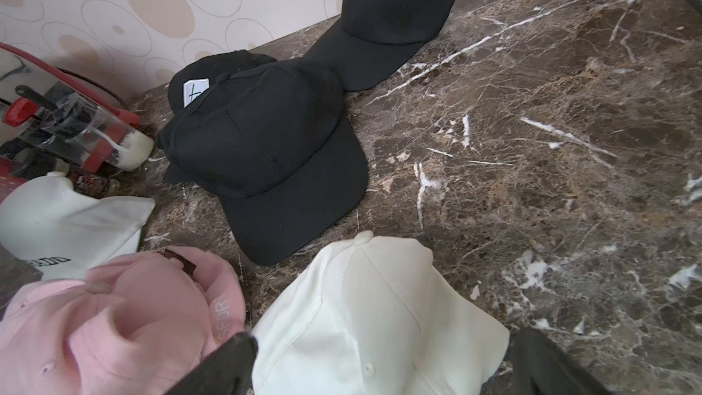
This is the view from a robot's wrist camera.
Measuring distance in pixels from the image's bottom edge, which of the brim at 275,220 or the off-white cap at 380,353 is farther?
The brim.
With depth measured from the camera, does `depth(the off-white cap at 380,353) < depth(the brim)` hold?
Yes.
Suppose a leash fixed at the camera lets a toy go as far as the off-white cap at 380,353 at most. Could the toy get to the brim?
No.
